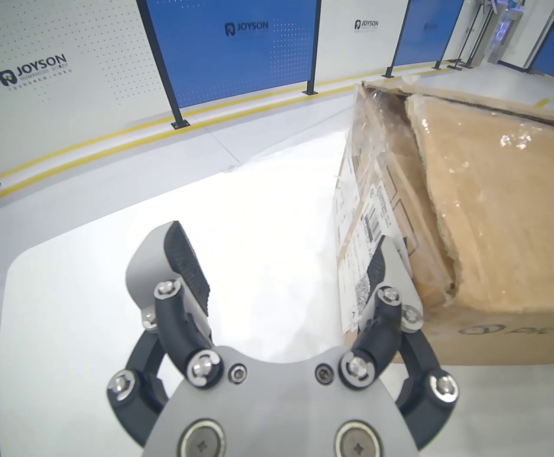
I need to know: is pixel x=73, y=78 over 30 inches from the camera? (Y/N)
Y
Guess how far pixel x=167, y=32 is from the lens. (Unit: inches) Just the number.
53.5
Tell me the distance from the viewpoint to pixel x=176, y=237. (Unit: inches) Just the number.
3.9
